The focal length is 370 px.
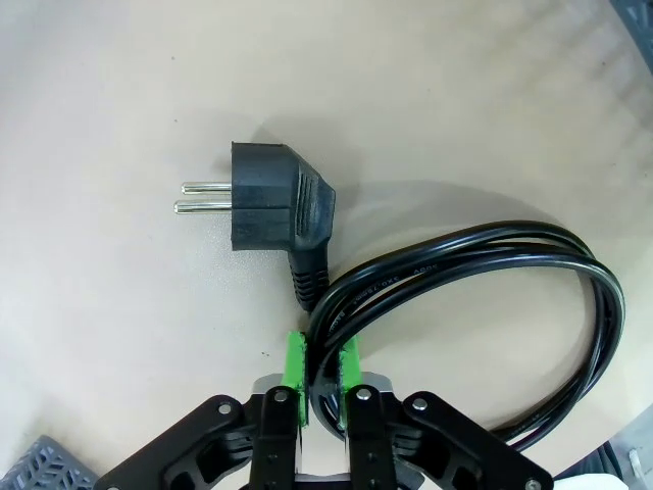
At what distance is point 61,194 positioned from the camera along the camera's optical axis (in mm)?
148

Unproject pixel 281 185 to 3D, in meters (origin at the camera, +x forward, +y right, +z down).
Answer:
(0.117, -0.016, -0.022)

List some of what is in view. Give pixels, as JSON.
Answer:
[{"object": "coiled cable", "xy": [480, 307]}]

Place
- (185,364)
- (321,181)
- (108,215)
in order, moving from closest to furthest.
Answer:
(321,181), (108,215), (185,364)

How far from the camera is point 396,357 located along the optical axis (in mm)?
166

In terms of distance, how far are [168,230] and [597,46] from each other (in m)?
0.205

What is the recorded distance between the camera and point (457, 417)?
91 millimetres

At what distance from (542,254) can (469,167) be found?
4.6 cm

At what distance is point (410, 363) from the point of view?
0.545 ft

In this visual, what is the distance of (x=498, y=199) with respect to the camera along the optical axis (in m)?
0.138

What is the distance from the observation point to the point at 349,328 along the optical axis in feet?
0.450

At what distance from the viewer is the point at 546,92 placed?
12.1 cm

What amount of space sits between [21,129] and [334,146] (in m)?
0.164

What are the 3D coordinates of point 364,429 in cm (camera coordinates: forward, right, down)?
(8.6, 0.9, 4.5)

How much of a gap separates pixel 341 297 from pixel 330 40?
0.097m

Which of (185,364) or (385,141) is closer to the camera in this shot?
(385,141)

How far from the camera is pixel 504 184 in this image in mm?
136

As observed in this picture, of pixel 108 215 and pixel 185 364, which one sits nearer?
pixel 108 215
